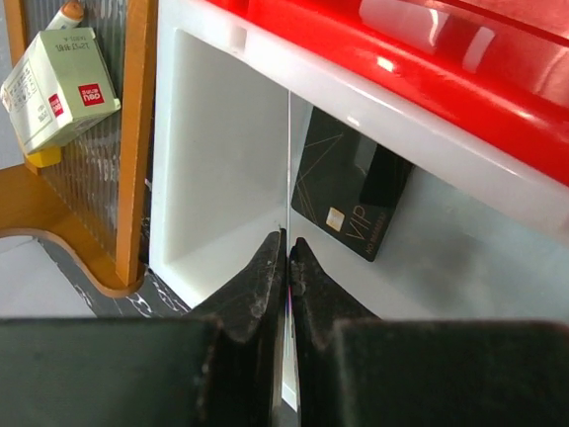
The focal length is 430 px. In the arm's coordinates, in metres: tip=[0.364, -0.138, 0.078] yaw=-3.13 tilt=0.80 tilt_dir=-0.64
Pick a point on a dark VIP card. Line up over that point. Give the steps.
Dark VIP card: pixel (353, 174)
Where the gripper would land: (373, 191)
Error right in the image ≈ -0.012 m
Error up in the image ≈ 0.005 m
Image right, in the arm's axes = (cos(yaw), sin(yaw)) = (cos(-3.13), sin(-3.13)) = (-1.000, -0.012)
Image up, in the arm's axes = (-sin(yaw), cos(yaw)) = (0.012, -1.000)
Move = error right × image right + error up × image up = -0.012 × (-1.000, -0.012) + 0.005 × (0.012, -1.000) = (0.012, -0.005) m
Target = tip + move = (0.364, -0.138) + (0.012, -0.005) = (0.376, -0.143) m
Length of the move = √(0.012² + (-0.005)²) = 0.013 m
Lined up before moving (within 0.02 m)? 0.013 < 0.02, so yes
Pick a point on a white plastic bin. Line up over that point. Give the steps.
White plastic bin: pixel (504, 248)
Where the gripper would land: (373, 191)
Error right in the image ≈ 0.057 m
Error up in the image ≈ -0.009 m
Image right, in the arm's axes = (cos(yaw), sin(yaw)) = (cos(-3.13), sin(-3.13)) = (-1.000, -0.012)
Image up, in the arm's axes = (-sin(yaw), cos(yaw)) = (0.012, -1.000)
Move = error right × image right + error up × image up = 0.057 × (-1.000, -0.012) + (-0.009) × (0.012, -1.000) = (-0.057, 0.008) m
Target = tip + move = (0.364, -0.138) + (-0.057, 0.008) = (0.307, -0.130) m
Length of the move = √((-0.057)² + 0.008²) = 0.058 m
Lined up before moving (within 0.02 m)? 0.058 ≥ 0.02, so no
